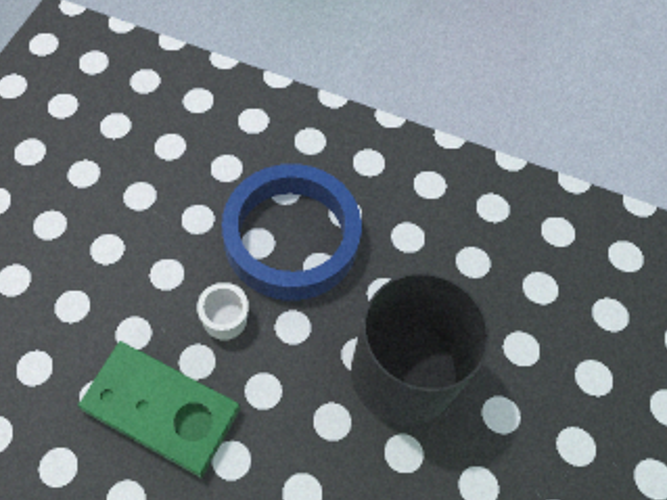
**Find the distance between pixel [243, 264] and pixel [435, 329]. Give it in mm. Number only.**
137

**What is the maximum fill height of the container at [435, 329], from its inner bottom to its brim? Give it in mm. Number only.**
78

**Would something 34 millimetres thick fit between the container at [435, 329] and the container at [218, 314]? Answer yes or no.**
yes

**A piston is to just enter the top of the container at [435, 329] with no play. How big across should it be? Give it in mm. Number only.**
68

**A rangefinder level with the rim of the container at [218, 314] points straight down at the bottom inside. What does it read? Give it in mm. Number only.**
19

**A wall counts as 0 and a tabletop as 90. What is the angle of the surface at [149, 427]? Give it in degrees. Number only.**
89

